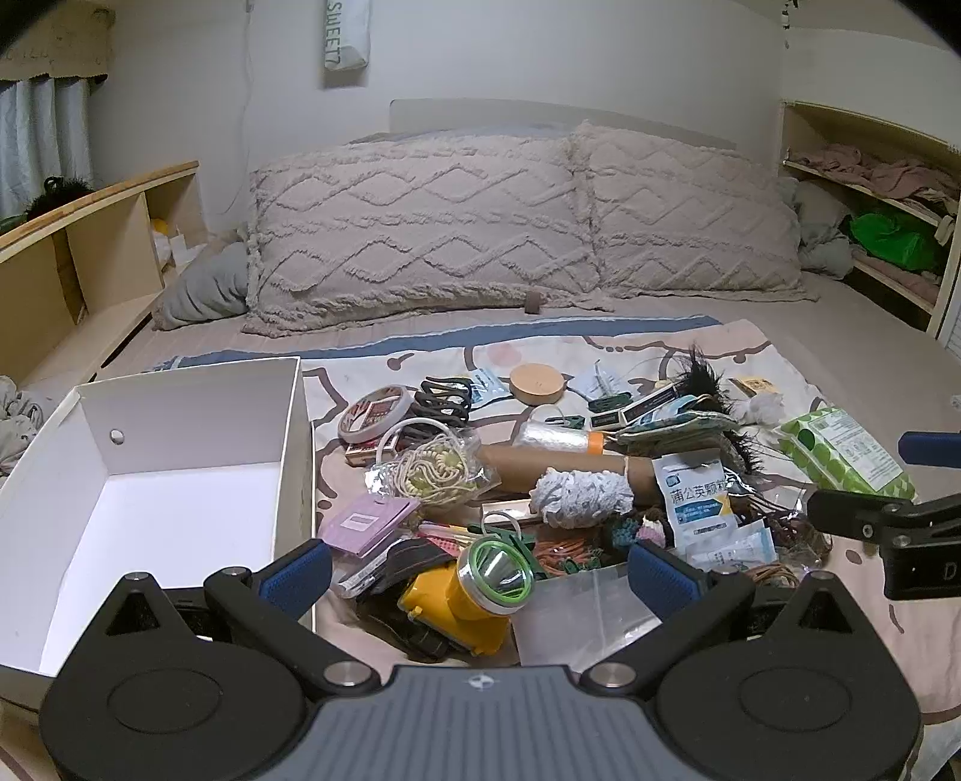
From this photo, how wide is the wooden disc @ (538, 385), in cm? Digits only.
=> 6.9
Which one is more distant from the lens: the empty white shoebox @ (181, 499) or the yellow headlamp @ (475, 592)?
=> empty white shoebox
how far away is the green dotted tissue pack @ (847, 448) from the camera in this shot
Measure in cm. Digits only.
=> 37.4
